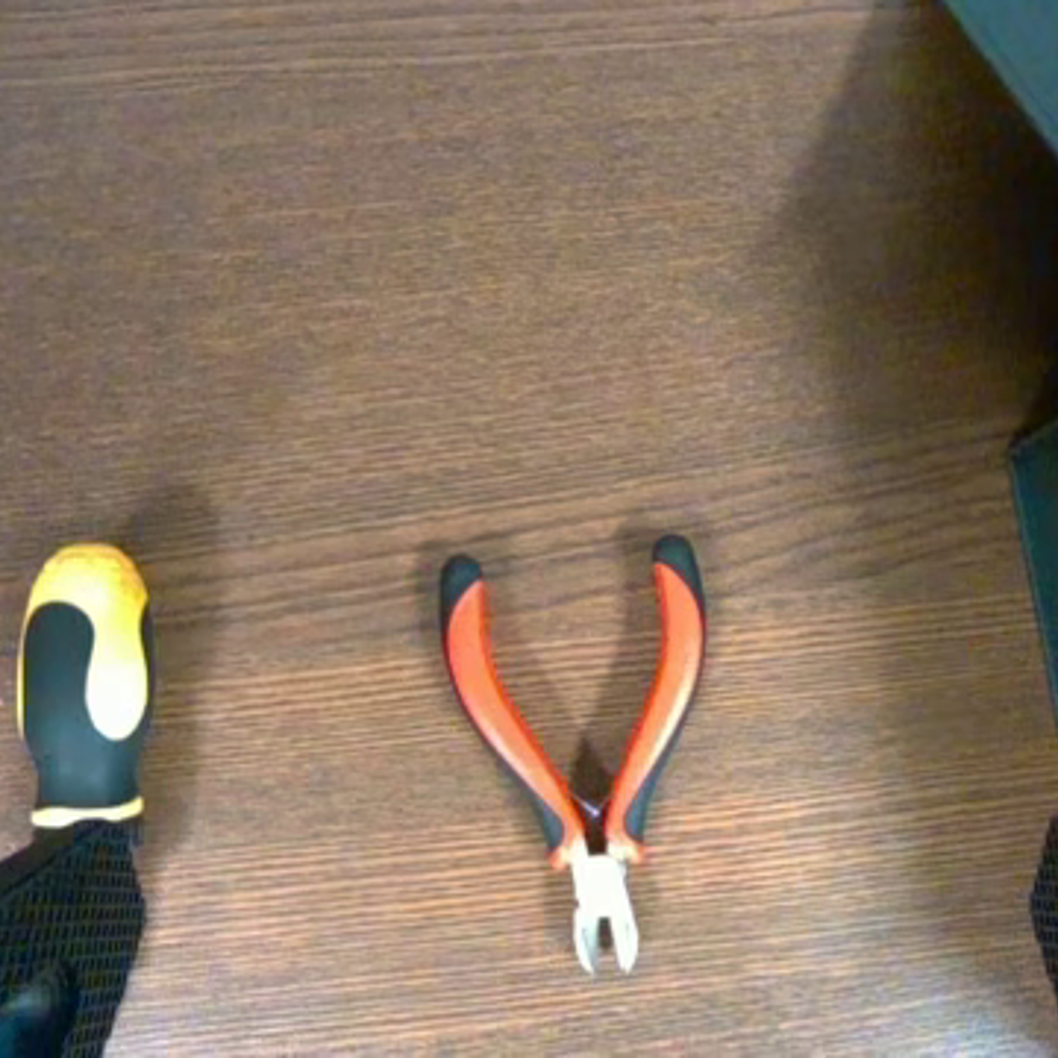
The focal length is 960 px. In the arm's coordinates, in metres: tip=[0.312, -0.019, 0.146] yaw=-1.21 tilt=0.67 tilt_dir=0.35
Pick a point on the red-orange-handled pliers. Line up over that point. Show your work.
Red-orange-handled pliers: at (595, 833)
Spot straight below the gripper: (584, 786)
Error right in the picture ≈ 0.002 m
Error up in the picture ≈ -0.011 m
Picture right, in the arm's axes = (cos(yaw), sin(yaw)) = (cos(-1.21), sin(-1.21)) = (0.353, -0.936)
Picture up, in the arm's axes = (-sin(yaw), cos(yaw)) = (0.936, 0.353)
Move = error right · picture right + error up · picture up = 0.002 · (0.353, -0.936) + (-0.011) · (0.936, 0.353) = (-0.010, -0.006) m
Goal = tip + move = (0.312, -0.019) + (-0.010, -0.006) = (0.302, -0.025) m
Distance to move = √((-0.010)² + (-0.006)²) = 0.012 m
Lined up already (within 0.02 m)? 0.012 < 0.02, so yes
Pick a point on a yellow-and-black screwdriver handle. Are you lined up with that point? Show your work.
Yellow-and-black screwdriver handle: at (83, 659)
Spot straight below the gripper: (584, 786)
Error right in the picture ≈ -0.118 m
Error up in the picture ≈ 0.028 m
Picture right, in the arm's axes = (cos(yaw), sin(yaw)) = (cos(-1.21), sin(-1.21)) = (0.353, -0.936)
Picture up, in the arm's axes = (-sin(yaw), cos(yaw)) = (0.936, 0.353)
Move = error right · picture right + error up · picture up = -0.118 · (0.353, -0.936) + 0.028 · (0.936, 0.353) = (-0.015, 0.120) m
Goal = tip + move = (0.312, -0.019) + (-0.015, 0.120) = (0.297, 0.101) m
Distance to move = √((-0.015)² + 0.120²) = 0.121 m
Lined up (within 0.02 m)? 0.121 ≥ 0.02, so no
